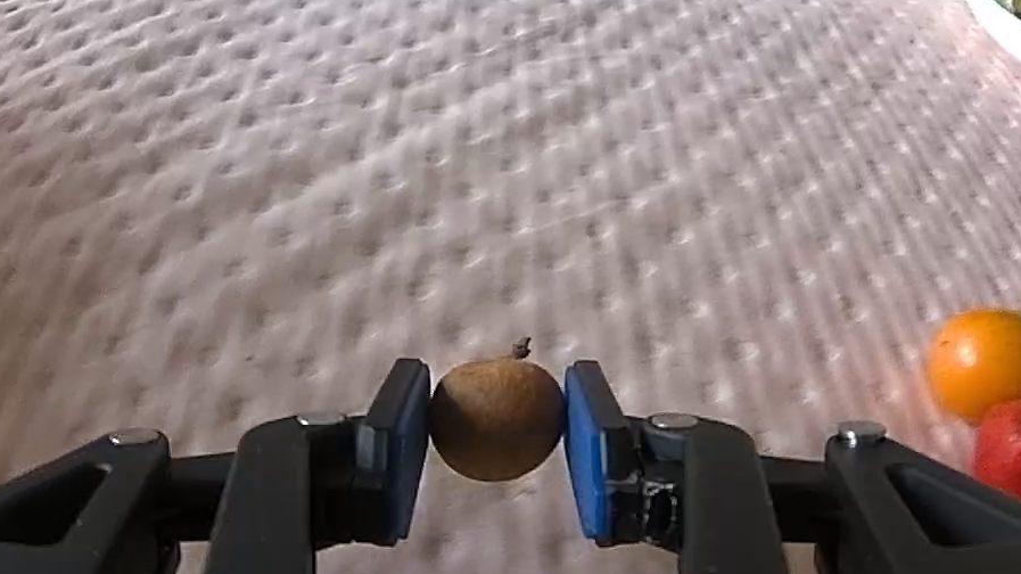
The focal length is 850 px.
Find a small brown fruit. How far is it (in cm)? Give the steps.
Location: (496, 416)
Edge pixels: (475, 362), (520, 476)
Size in the image = sqrt((520 - 475)^2 + (476 - 362)^2) = 123 px
True size: about 2.1 cm
Depth = focal length * true size / size in the image = 850 * 2.1 / 123 = 14.5 cm
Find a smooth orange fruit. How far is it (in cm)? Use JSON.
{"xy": [989, 354], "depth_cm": 18.7}
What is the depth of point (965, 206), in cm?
28.0
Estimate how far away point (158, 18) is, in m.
0.334
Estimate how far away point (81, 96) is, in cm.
28.5
